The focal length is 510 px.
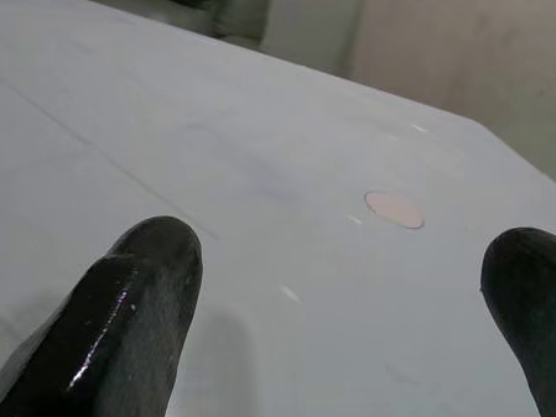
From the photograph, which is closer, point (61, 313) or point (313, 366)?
point (61, 313)

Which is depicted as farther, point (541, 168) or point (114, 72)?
point (541, 168)

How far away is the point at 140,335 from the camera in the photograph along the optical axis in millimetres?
70

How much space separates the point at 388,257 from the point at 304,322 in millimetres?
104

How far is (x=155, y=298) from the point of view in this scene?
0.08m

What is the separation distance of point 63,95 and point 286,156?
0.553ft

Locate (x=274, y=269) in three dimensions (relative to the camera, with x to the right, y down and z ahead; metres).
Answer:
(-0.001, 0.032, 0.263)

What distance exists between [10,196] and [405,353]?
20.1cm

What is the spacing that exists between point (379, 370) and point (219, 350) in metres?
0.07

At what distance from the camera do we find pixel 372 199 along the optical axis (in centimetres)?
39.1

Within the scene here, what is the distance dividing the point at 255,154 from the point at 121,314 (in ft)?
1.08

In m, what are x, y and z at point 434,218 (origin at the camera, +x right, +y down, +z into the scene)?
(0.128, 0.008, 0.403)

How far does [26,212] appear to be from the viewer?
23.5 cm

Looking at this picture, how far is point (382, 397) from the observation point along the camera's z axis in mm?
207

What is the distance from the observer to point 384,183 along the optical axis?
43.3 cm

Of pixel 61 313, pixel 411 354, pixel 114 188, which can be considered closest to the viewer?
pixel 61 313

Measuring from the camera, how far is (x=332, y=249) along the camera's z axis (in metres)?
0.30

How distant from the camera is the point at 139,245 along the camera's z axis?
0.09 metres

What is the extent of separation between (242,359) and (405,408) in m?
0.07

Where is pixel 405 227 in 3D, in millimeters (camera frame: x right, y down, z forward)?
(96, 14, 369)

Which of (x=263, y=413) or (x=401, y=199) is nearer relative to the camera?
(x=263, y=413)

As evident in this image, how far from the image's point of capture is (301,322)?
0.765 feet

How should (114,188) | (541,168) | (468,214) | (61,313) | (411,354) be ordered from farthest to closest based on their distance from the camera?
(541,168)
(468,214)
(114,188)
(411,354)
(61,313)
